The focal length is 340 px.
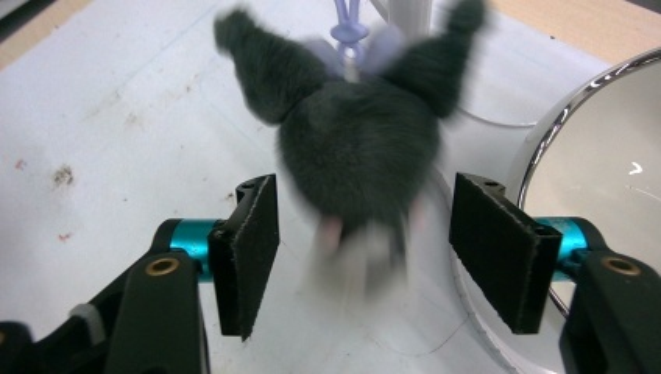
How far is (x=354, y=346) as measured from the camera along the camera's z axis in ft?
0.623

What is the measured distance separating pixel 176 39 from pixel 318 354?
298mm

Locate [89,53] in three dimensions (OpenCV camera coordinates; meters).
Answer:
(-0.238, -0.132, 0.333)

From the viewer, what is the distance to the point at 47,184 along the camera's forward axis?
280 mm

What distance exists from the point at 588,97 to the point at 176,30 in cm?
33.2

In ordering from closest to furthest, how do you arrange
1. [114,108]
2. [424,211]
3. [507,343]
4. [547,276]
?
[547,276], [507,343], [424,211], [114,108]

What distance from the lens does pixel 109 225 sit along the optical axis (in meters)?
0.253

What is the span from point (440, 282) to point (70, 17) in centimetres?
45.2

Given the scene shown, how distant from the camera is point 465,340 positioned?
18.2 cm

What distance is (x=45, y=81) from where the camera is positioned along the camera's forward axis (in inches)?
12.98

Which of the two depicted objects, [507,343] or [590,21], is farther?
[590,21]

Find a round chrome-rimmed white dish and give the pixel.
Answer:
(599, 147)

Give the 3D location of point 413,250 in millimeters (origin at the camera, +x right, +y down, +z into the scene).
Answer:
(50, 38, 204)

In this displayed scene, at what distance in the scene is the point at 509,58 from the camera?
9.39 inches

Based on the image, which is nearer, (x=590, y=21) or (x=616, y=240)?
(x=616, y=240)

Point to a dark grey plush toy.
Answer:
(354, 156)

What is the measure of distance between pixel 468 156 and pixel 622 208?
0.081 metres

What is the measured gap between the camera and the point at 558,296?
0.100 m

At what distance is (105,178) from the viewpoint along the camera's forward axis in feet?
0.885
